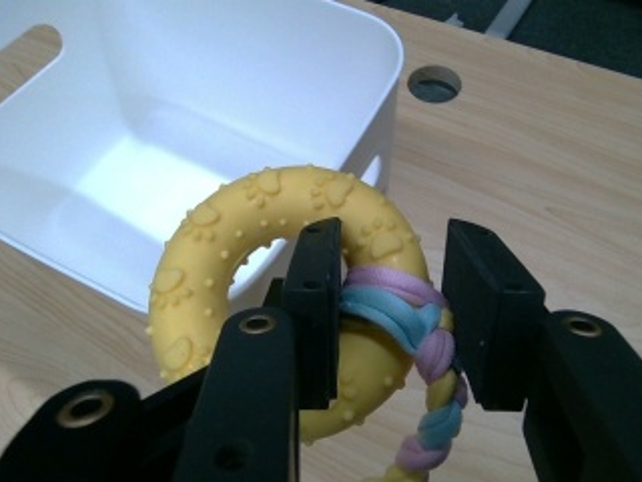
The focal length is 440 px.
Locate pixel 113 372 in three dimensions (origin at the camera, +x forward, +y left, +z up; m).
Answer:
(0.304, 0.138, -0.088)

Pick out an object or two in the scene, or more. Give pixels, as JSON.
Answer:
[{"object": "ring toy", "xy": [235, 242]}, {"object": "braided rope", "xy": [406, 322]}]

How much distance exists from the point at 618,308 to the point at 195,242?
295 millimetres

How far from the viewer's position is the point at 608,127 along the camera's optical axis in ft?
1.153

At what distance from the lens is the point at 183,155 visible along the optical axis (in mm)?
375

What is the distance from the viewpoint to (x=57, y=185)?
357 mm

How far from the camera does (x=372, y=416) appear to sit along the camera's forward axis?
270 mm

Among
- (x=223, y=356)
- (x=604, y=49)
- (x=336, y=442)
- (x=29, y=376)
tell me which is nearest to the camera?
(x=223, y=356)

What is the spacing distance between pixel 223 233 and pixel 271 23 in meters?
0.198

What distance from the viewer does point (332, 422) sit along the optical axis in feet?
0.302

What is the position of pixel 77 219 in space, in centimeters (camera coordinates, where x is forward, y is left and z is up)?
(35.5, 18.8, 1.6)

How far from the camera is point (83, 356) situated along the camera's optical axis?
312 mm

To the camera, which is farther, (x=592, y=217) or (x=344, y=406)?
(x=592, y=217)

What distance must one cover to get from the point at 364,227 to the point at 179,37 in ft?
0.914

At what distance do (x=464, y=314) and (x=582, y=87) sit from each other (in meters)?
0.388

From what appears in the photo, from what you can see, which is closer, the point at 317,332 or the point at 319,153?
the point at 317,332

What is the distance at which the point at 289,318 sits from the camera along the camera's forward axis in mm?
73

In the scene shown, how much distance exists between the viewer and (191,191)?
1.180 feet
